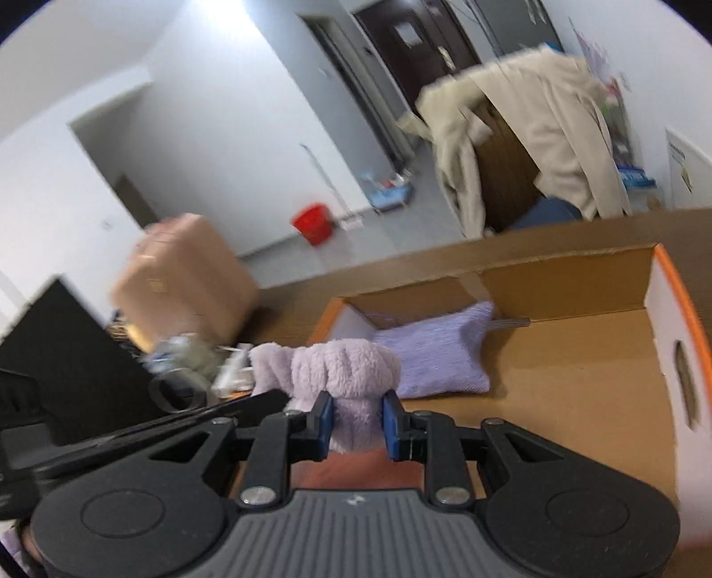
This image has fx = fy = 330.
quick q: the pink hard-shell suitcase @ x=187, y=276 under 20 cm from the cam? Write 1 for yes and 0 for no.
0

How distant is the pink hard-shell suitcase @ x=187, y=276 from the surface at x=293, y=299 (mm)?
197 mm

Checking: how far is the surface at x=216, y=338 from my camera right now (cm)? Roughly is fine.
52 cm

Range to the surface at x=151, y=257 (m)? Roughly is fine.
0.45 m

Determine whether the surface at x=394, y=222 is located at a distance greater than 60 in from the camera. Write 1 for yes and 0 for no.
1

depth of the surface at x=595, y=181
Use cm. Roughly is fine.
61 cm

